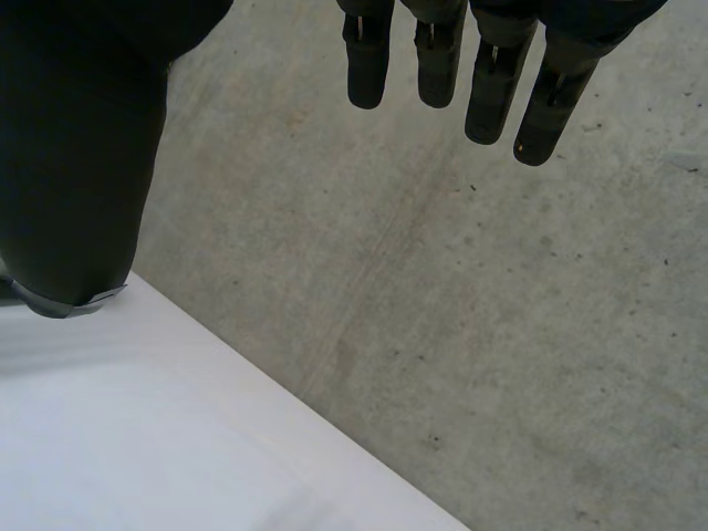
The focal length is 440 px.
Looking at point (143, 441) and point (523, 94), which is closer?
point (143, 441)

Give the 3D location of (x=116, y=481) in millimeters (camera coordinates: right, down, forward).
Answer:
(-203, 191, 374)

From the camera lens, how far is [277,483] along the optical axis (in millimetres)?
481

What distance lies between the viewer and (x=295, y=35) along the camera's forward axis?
77.9cm

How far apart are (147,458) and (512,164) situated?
1.916ft

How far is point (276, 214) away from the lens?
0.76m

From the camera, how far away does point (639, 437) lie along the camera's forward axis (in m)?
0.55

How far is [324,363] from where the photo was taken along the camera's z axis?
0.71 metres

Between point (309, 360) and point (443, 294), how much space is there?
243 mm

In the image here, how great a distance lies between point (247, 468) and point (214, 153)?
0.57 m

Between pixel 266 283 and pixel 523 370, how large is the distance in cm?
43.2

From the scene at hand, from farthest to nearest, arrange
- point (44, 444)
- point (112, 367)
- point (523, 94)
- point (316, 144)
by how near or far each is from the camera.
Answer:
point (316, 144) → point (523, 94) → point (112, 367) → point (44, 444)

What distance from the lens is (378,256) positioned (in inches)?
27.15

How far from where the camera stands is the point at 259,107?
794 millimetres

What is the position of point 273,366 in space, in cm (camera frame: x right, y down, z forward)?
(-12.9, 17.8, 73.9)

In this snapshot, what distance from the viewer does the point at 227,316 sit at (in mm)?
780

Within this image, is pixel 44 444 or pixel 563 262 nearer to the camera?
pixel 44 444

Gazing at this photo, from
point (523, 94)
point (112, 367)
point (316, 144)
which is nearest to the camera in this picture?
point (112, 367)

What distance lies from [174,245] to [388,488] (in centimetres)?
57.4

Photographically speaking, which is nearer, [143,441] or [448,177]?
[143,441]

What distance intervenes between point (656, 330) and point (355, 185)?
46.6 centimetres

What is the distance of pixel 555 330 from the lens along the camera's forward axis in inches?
23.29

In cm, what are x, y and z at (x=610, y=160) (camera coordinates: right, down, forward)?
(35.2, -13.7, 58.5)
